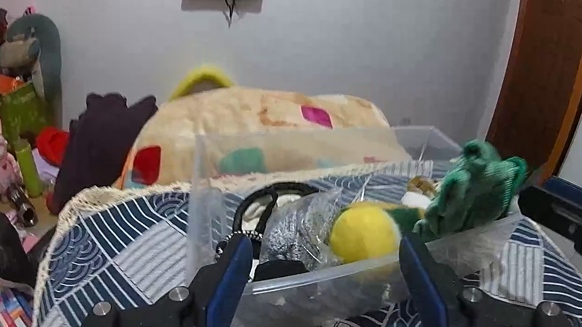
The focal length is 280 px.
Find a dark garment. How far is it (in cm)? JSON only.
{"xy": [104, 133], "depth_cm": 51.8}
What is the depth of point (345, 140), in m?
0.290
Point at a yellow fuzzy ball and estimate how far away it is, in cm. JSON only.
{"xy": [363, 233], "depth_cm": 16.0}
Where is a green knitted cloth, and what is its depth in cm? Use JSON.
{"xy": [476, 191], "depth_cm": 14.5}
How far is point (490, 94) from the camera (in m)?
2.042
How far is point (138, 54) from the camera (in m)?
1.134
